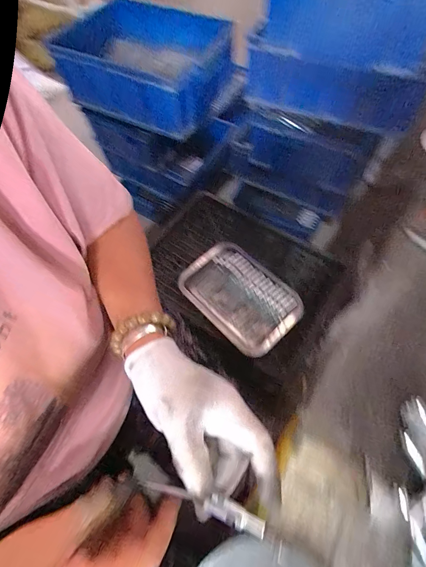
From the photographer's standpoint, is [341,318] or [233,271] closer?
[341,318]

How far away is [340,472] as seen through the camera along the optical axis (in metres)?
0.252

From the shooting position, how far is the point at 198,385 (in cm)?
23.9

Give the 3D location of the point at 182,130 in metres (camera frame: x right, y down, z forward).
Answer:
(-0.075, -0.380, 0.696)

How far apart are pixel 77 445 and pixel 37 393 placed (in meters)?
0.127

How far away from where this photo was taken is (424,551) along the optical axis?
0.218 m

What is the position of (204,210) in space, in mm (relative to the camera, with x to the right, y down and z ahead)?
(-25, -207, 805)

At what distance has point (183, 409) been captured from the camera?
0.228 meters

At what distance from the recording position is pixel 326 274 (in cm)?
69.0

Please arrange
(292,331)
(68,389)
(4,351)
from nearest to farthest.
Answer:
(4,351), (68,389), (292,331)

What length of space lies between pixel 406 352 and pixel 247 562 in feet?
0.771

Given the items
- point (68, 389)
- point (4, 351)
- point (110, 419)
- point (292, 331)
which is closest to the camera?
point (4, 351)

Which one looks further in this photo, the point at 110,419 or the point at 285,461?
the point at 110,419

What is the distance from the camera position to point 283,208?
1.020 meters

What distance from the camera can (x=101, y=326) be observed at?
320 mm

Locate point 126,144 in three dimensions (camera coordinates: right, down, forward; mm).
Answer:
(-251, -406, 822)

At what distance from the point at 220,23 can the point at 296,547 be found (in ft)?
3.260

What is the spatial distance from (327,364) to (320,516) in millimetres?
125

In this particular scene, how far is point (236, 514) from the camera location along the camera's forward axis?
0.700 ft

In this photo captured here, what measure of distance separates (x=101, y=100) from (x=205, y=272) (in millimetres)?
538

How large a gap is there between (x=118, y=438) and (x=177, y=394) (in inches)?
10.29

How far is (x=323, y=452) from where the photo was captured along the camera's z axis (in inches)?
10.14

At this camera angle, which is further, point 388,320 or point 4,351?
point 388,320
